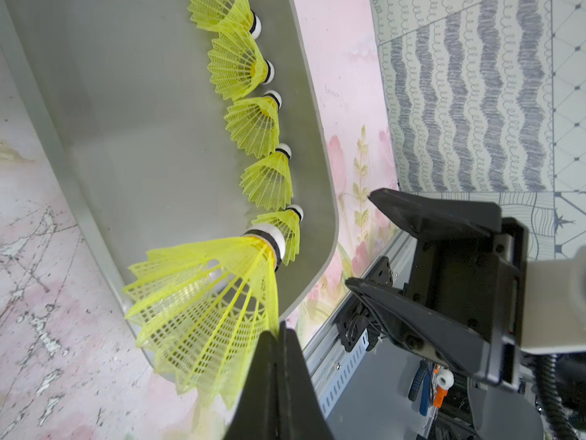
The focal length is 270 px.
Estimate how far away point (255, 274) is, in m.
0.12
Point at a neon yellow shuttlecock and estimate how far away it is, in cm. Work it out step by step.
Pixel: (251, 118)
Edges: (230, 135), (278, 119)
Apparent size = √((278 - 230)² + (135 - 119)²) = 51 px
True size ≈ 5.7 cm
Depth = focal length × true size / apparent size = 270 × 5.7 / 51 = 30.2 cm
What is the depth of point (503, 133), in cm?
53.5
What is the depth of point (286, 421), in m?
0.06
